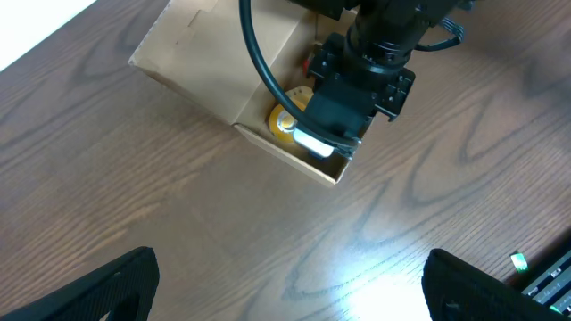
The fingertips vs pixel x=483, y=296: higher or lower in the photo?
higher
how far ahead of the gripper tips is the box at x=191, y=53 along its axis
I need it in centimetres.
31 cm
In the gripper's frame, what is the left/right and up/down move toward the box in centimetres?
12 cm to the left, 3 cm up
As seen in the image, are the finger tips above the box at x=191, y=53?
no
